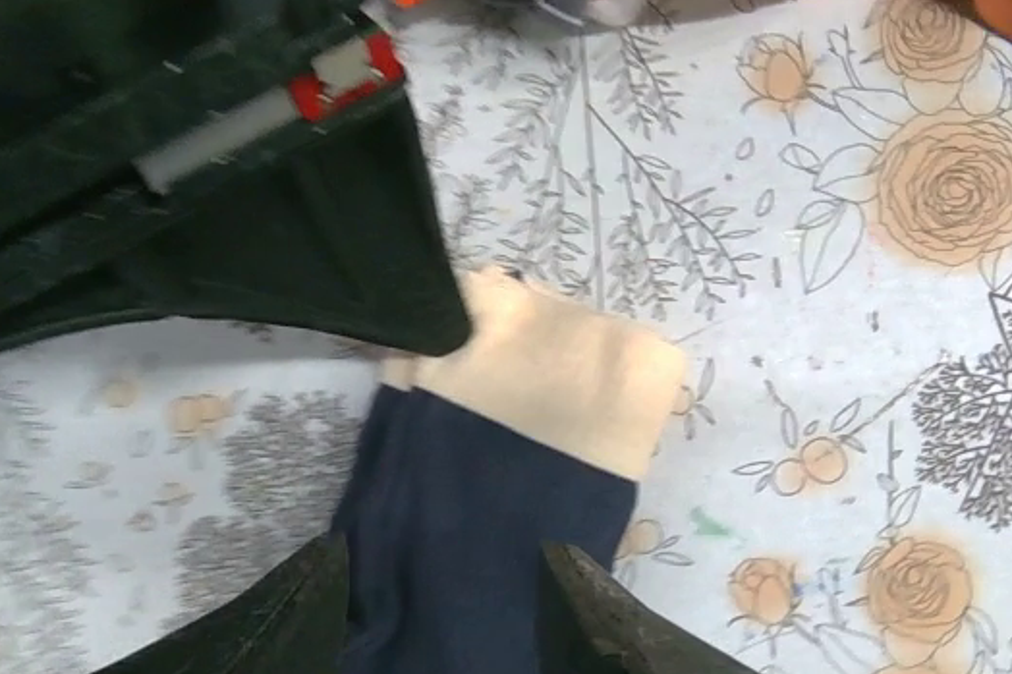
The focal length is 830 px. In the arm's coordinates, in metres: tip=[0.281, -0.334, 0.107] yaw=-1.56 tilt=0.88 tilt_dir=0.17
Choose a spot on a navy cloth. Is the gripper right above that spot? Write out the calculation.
Navy cloth: at (468, 495)
Where the gripper would land: (494, 526)
Offset right in the image: about -0.008 m
Offset up in the image: about 0.008 m
Image right, in the arm's axes = (cos(yaw), sin(yaw)) = (cos(-1.56), sin(-1.56)) = (0.011, -1.000)
Image up, in the arm's axes = (-sin(yaw), cos(yaw)) = (1.000, 0.011)
Move = offset right * image right + offset up * image up = -0.008 * (0.011, -1.000) + 0.008 * (1.000, 0.011) = (0.008, 0.008) m
New position = tip + move = (0.281, -0.334) + (0.008, 0.008) = (0.289, -0.326) m
Distance to move = sqrt(0.008^2 + 0.008^2) = 0.011 m
Lined up (within 0.02 m)? 0.011 < 0.02, so yes
